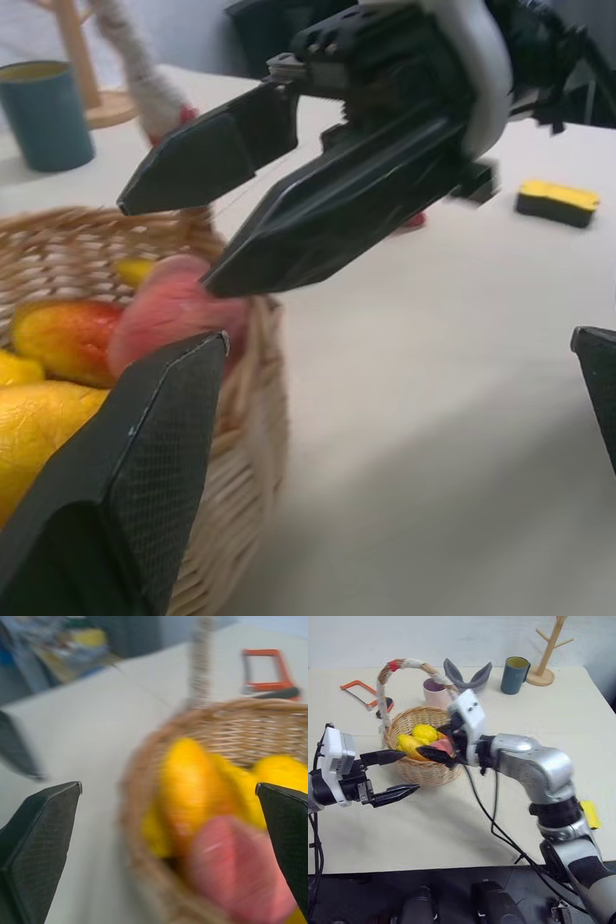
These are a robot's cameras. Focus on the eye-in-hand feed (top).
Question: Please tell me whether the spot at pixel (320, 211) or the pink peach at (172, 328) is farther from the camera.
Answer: The pink peach at (172, 328)

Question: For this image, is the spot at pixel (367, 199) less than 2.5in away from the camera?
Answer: No

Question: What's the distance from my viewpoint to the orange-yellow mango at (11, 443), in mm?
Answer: ~176mm

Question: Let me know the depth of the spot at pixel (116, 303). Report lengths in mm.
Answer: ~294mm

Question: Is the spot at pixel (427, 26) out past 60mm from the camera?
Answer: Yes

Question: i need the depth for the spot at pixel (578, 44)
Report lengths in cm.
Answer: ~14.7cm

